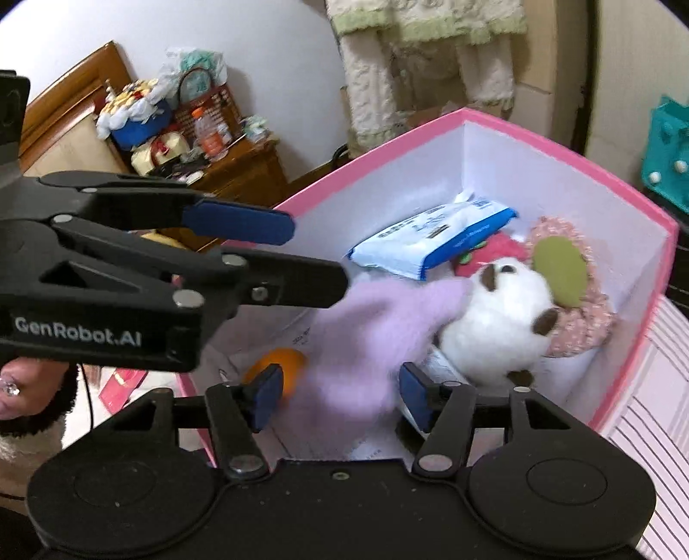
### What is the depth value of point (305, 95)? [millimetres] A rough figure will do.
The camera is 1108 mm from point (305, 95).

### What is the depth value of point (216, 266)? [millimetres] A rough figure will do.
The camera is 80 mm from point (216, 266).

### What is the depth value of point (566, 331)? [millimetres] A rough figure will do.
The camera is 176 mm from point (566, 331).

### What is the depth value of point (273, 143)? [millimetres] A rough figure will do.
The camera is 828 mm from point (273, 143).

